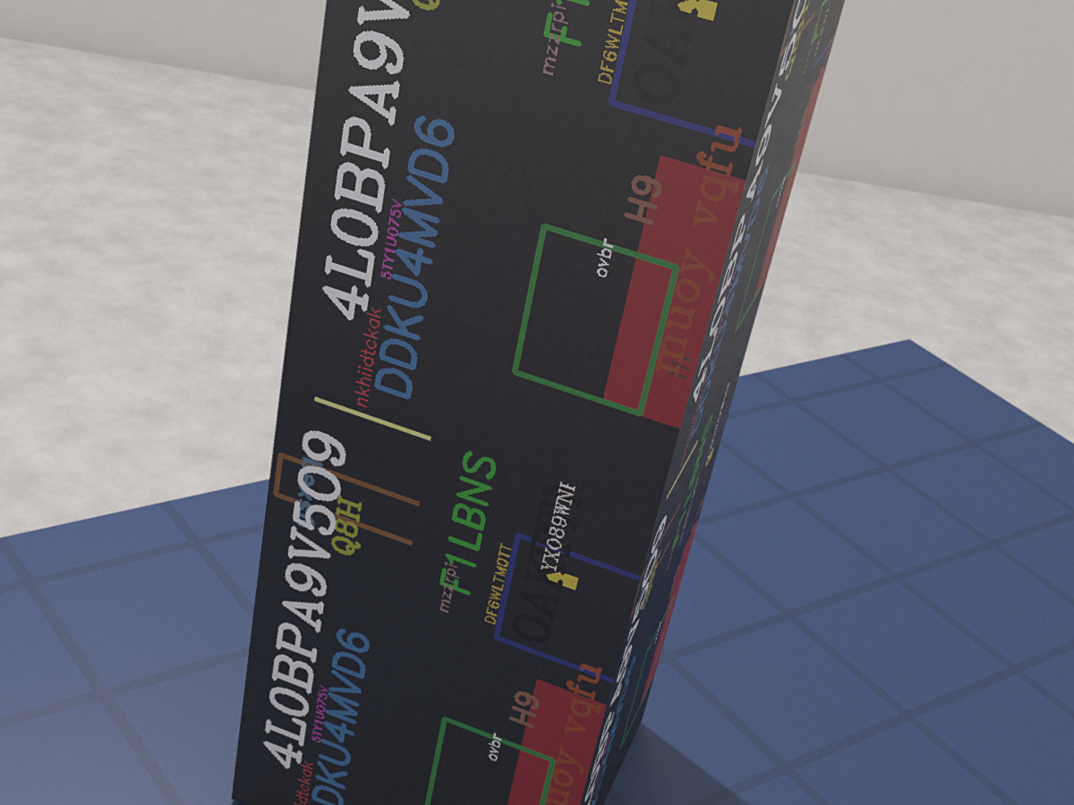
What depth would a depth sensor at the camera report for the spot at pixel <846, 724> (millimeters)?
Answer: 375 mm
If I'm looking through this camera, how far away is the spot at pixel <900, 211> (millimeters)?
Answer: 3055 mm
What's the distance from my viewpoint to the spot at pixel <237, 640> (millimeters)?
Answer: 361 mm
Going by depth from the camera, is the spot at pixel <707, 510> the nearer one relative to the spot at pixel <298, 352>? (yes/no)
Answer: no
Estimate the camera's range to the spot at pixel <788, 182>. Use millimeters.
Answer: 288 mm
